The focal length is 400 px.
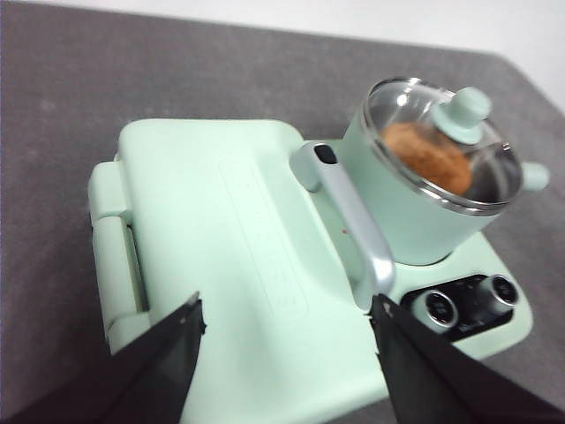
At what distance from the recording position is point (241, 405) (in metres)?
0.22

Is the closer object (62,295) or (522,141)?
(62,295)

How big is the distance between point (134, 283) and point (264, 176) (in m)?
0.13

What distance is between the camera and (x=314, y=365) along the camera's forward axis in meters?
0.25

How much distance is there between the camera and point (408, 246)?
353mm

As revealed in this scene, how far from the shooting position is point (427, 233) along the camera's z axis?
0.34 m

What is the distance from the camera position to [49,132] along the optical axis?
0.40 meters

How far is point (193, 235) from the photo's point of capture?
279 mm

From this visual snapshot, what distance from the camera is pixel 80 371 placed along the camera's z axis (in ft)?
0.93

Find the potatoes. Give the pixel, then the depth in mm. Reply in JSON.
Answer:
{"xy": [425, 156], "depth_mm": 350}

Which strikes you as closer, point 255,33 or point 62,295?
point 62,295

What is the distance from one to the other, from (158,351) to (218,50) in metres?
0.57

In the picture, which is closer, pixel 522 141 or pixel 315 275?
pixel 315 275

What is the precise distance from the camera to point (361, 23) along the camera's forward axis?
2.406 ft

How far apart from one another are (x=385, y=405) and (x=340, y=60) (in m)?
0.54

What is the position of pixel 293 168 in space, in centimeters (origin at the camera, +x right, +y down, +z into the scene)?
(0.4, -3.8, 34.5)

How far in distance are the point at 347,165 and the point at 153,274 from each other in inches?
7.38

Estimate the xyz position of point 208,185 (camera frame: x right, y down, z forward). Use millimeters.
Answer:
(-62, -21, 311)
